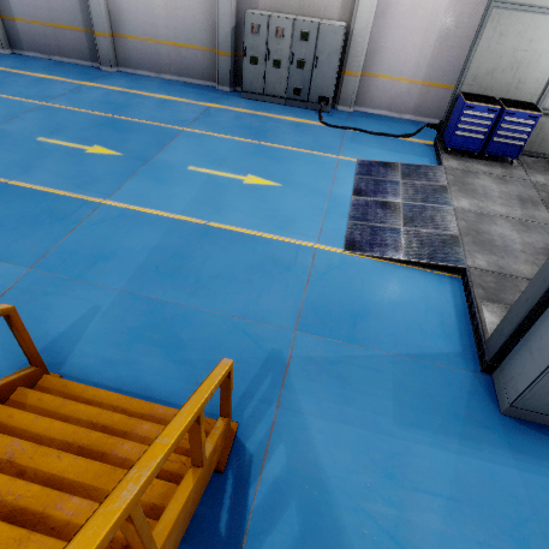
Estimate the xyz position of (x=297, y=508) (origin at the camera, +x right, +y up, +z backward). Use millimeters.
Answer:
(214, -2212, -3493)

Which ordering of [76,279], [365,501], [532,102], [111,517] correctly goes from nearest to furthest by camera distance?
1. [111,517]
2. [365,501]
3. [76,279]
4. [532,102]

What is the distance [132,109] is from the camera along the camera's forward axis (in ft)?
35.4

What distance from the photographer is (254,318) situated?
5.29 metres

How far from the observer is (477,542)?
343cm

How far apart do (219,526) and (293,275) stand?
365 cm

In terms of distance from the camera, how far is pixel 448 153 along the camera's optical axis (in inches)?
394

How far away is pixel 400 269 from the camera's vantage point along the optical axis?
255 inches

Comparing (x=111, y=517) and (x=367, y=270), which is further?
(x=367, y=270)

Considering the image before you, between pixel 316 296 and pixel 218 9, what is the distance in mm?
10001

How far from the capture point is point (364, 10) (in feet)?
35.4

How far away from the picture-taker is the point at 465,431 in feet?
14.1

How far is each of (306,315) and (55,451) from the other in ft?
11.3

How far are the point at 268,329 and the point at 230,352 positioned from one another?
0.65 metres

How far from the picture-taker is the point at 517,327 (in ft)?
14.5

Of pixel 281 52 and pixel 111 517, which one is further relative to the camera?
pixel 281 52

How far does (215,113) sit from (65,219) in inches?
241

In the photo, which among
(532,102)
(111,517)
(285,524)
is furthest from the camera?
(532,102)

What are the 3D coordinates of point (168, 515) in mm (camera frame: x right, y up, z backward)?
(-684, -1564, -2376)

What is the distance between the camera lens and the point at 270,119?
36.8 feet

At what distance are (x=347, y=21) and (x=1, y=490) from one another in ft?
41.9

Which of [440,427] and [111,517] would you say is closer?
[111,517]

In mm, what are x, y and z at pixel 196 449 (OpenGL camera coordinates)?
(-574, -1290, -2731)
